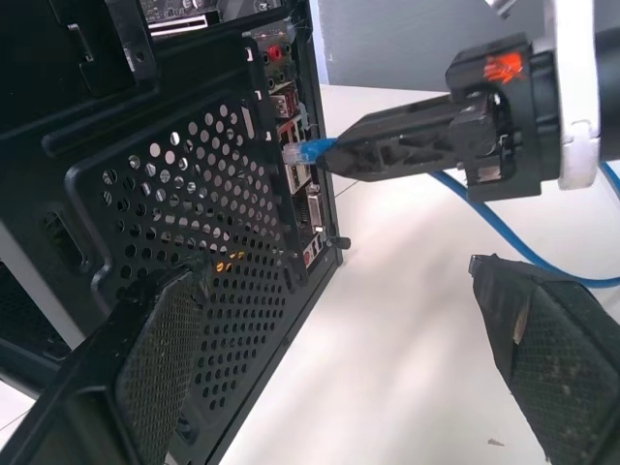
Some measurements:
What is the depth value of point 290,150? The depth is 207 millimeters.
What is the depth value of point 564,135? The depth is 123 millimeters.
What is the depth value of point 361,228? The depth is 342 millimeters.
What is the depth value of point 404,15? The depth is 640 millimeters.
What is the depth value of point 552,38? The depth is 120 millimeters.
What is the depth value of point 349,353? The depth is 240 millimeters.
